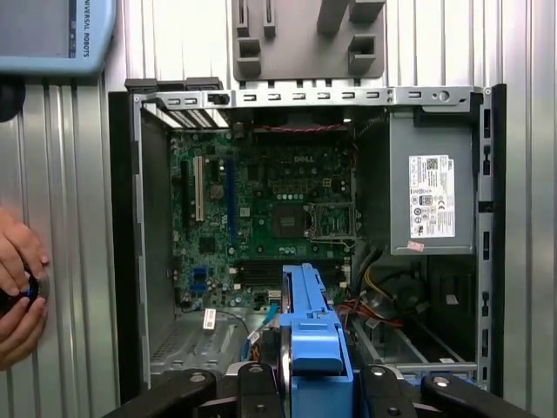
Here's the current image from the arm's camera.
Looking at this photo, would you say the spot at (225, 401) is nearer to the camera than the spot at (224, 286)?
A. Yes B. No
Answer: A. Yes
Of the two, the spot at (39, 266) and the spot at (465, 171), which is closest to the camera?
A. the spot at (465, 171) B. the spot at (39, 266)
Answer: A. the spot at (465, 171)
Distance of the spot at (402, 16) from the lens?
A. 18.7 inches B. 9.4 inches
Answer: A. 18.7 inches
